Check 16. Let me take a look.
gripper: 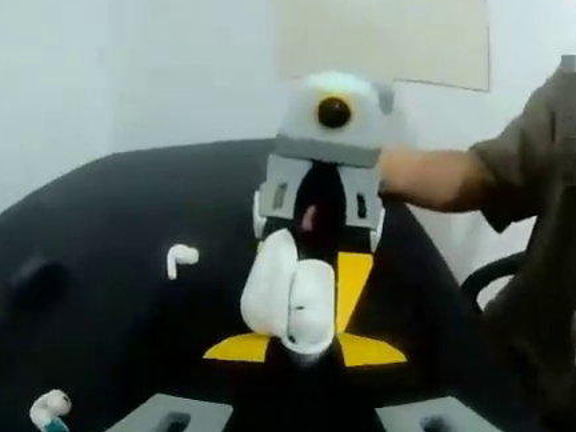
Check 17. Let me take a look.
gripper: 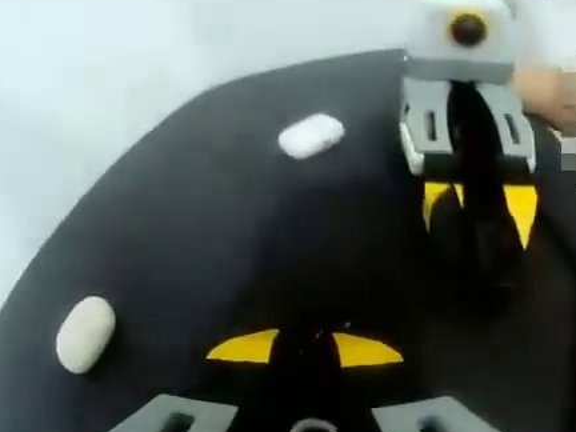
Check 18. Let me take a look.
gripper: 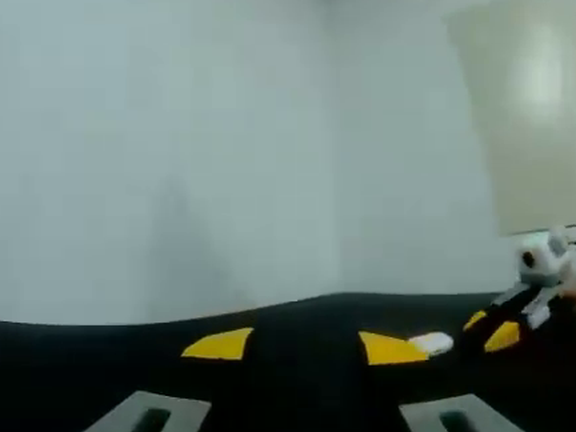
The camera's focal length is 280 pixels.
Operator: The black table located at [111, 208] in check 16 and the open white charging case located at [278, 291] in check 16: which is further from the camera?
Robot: It's the black table.
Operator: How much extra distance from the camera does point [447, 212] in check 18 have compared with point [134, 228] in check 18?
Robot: Estimated 18.0cm.
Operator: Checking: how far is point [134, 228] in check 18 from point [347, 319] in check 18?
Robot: My estimate is 45.3cm.
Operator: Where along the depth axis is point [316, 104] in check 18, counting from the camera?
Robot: Looks like 90.1cm.
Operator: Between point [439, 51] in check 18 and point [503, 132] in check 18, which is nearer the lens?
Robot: Pretty sure it's point [503, 132] in check 18.
